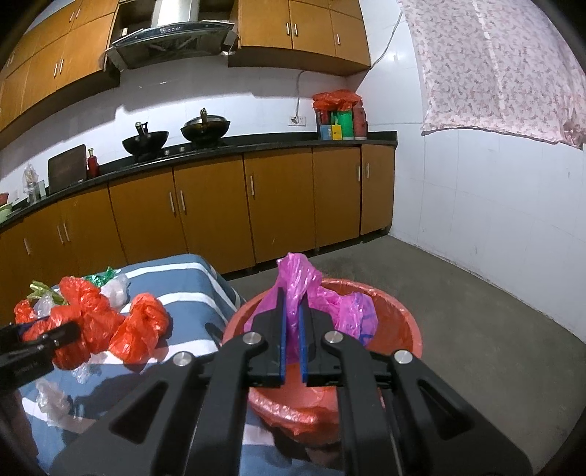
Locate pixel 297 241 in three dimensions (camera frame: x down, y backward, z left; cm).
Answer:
(1.7, -140.7, -3.9)

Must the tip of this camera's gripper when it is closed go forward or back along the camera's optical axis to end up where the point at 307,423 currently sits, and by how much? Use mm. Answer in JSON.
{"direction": "forward", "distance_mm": 34}

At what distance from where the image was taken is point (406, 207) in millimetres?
1535

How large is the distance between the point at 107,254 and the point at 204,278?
96.3 cm

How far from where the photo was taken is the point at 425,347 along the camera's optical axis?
716mm

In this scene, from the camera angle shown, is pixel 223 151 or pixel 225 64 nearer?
pixel 223 151

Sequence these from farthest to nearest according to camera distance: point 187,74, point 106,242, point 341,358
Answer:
1. point 187,74
2. point 106,242
3. point 341,358

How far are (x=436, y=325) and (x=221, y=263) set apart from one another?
1.175 meters

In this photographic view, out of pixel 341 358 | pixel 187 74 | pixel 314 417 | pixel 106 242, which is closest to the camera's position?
pixel 341 358

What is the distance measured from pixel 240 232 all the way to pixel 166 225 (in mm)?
415

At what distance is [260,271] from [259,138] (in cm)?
101.0

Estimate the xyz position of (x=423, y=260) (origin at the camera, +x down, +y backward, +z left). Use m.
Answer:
(0.146, -1.340, -0.900)

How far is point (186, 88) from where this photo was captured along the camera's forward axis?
1.260 metres

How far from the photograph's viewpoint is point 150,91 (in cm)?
114.7

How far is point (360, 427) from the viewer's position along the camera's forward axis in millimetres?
38

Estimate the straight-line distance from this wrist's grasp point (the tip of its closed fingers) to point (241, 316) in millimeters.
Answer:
223

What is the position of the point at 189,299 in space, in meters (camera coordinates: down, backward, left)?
(0.107, -0.361, 0.181)

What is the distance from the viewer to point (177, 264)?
0.481 m

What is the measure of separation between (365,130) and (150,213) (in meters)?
1.704

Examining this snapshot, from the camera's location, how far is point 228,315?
470 millimetres

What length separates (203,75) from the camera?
1272 mm

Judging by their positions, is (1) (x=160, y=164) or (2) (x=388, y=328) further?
(1) (x=160, y=164)

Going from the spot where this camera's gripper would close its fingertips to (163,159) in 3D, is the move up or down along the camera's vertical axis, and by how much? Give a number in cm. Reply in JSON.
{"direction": "up", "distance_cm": 43.7}

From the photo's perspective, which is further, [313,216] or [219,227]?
[313,216]

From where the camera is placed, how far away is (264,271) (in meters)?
1.383

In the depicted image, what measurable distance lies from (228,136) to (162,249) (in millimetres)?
971

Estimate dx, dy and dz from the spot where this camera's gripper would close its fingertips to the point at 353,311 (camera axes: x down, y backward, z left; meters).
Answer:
(0.005, 0.008, -0.035)
